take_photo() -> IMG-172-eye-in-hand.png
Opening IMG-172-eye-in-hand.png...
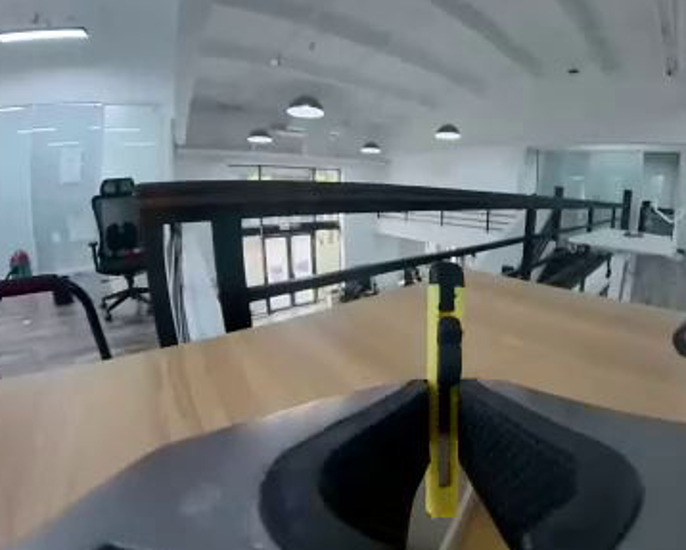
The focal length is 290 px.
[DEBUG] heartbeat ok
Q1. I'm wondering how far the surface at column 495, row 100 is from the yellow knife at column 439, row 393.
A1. 23.3 feet.

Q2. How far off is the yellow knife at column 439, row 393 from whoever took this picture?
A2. 0.4 feet.

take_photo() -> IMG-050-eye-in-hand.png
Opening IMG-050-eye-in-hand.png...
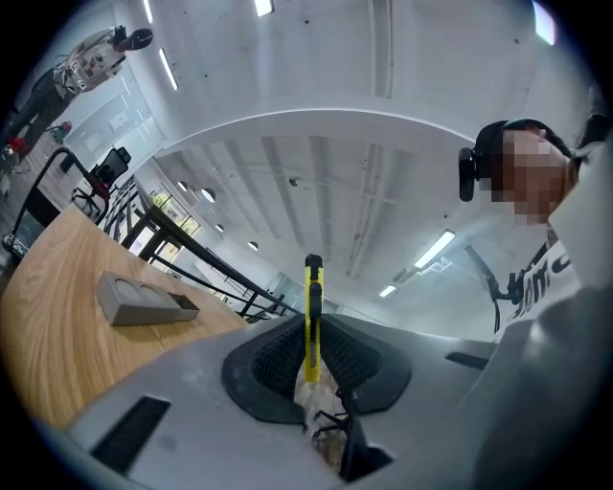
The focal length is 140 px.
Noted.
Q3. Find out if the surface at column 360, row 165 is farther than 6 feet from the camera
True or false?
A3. True.

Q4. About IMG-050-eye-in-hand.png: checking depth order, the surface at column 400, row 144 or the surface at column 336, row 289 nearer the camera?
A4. The surface at column 400, row 144.

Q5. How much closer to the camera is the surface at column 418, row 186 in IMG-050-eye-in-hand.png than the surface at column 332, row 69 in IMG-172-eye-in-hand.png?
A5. 9.6 feet.

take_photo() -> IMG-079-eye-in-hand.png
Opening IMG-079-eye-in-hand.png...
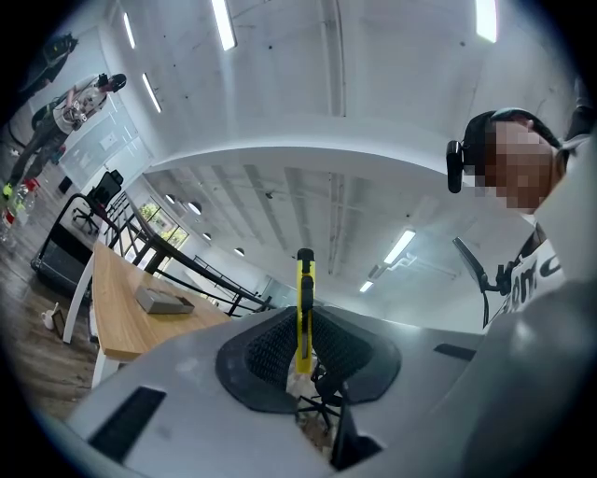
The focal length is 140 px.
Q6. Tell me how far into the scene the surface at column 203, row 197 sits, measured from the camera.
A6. 19.1 feet.

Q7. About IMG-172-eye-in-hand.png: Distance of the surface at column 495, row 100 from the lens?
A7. 16.7 feet.

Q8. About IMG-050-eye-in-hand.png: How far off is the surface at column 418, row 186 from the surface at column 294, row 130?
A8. 7.3 feet.

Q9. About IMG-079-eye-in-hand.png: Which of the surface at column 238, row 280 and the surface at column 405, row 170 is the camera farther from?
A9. The surface at column 238, row 280.

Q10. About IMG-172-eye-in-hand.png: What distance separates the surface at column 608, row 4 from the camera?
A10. 5.2 feet.

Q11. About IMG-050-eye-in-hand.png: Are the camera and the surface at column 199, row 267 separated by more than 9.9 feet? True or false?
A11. True.

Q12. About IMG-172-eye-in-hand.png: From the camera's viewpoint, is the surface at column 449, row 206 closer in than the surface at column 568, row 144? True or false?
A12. True.

